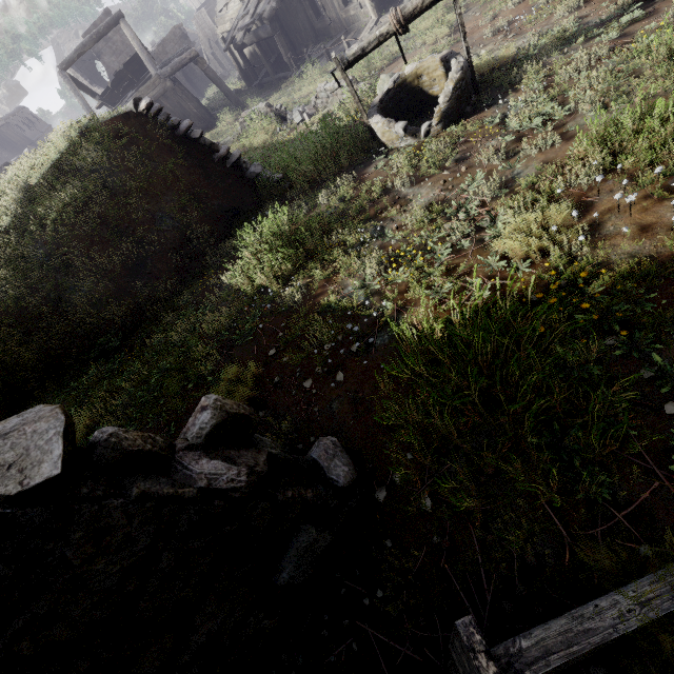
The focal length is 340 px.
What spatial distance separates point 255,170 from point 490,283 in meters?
6.02

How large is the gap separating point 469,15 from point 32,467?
50.6 feet

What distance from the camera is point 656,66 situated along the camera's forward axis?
4238 mm

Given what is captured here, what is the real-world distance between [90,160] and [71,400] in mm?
4244

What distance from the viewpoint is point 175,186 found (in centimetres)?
670

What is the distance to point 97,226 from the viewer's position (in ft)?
20.5

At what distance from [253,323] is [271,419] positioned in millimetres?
1770

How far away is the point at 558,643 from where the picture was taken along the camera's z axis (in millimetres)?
1533

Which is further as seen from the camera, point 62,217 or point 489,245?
point 62,217

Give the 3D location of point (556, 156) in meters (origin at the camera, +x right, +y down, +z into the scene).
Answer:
(2.85, -2.35, 4.38)

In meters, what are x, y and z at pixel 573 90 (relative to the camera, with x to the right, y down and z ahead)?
(3.53, -3.69, 5.04)

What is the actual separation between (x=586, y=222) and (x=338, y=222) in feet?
10.8

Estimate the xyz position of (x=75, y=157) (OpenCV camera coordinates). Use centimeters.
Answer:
(-480, -329, 618)

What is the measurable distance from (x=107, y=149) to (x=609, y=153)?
7.84 metres

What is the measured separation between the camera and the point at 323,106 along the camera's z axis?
37.7 feet

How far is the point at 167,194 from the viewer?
665cm

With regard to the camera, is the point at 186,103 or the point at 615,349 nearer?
the point at 615,349

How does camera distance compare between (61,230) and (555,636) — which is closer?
(555,636)

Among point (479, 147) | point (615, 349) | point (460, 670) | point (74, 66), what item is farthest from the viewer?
point (74, 66)

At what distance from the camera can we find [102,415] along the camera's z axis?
190 inches

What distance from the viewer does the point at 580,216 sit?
137 inches

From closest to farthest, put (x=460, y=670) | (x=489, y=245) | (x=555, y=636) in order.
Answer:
(x=555, y=636)
(x=460, y=670)
(x=489, y=245)

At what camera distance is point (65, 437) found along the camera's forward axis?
4.19ft
